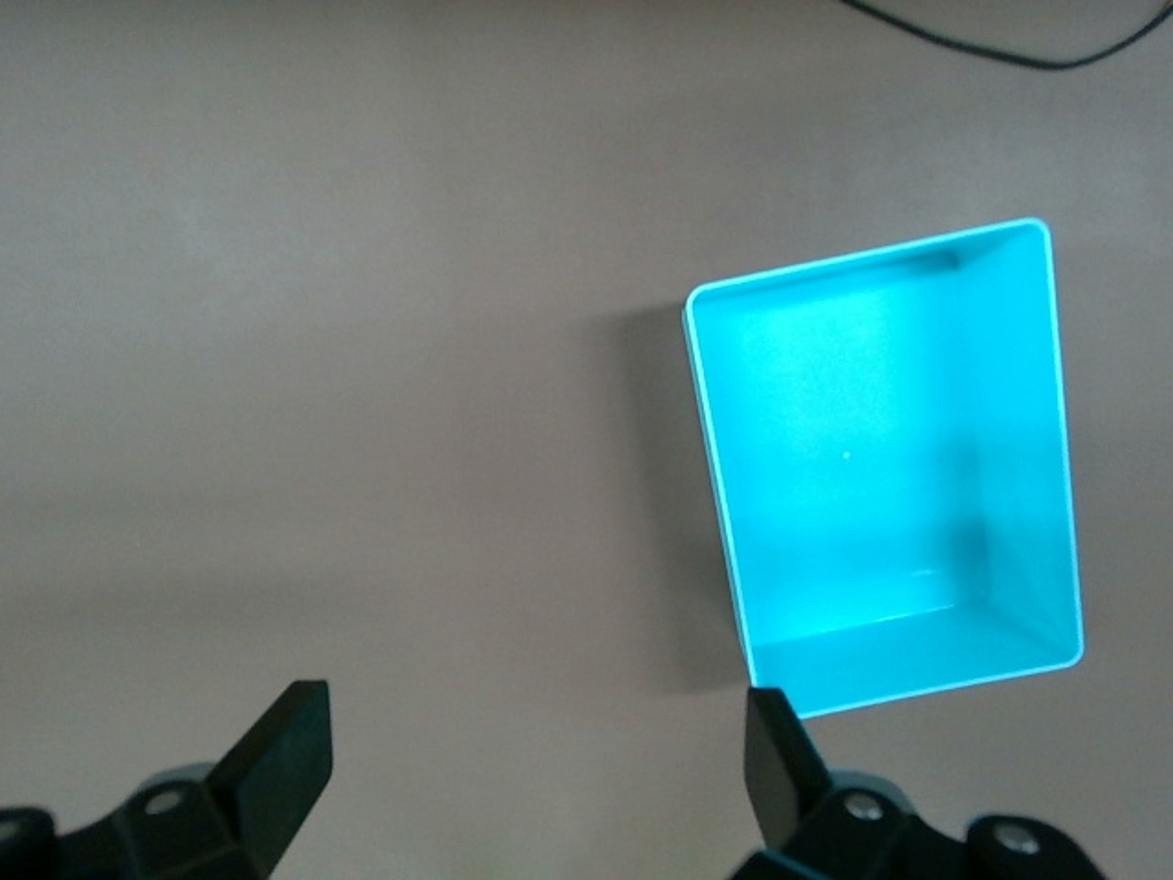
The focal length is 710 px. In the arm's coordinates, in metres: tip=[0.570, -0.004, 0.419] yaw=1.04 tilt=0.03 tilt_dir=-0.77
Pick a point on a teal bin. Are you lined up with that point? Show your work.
Teal bin: at (717, 483)
Where the gripper would land: (576, 440)
Gap right in the picture ≈ 0.102 m
Gap up in the picture ≈ -0.021 m
Picture right, in the arm's axes = (cos(yaw), sin(yaw)) = (cos(1.04), sin(1.04)) = (0.506, 0.862)
Picture up, in the arm's axes = (-sin(yaw), cos(yaw)) = (-0.862, 0.506)
Move = gap right × picture right + gap up × picture up = 0.102 × (0.506, 0.862) + (-0.021) × (-0.862, 0.506) = (0.070, 0.077) m
Target = tip + move = (0.570, -0.004) + (0.070, 0.077) = (0.640, 0.073) m
Distance to move = √(0.070² + 0.077²) = 0.104 m
Lined up (within 0.02 m)? 0.104 ≥ 0.02, so no
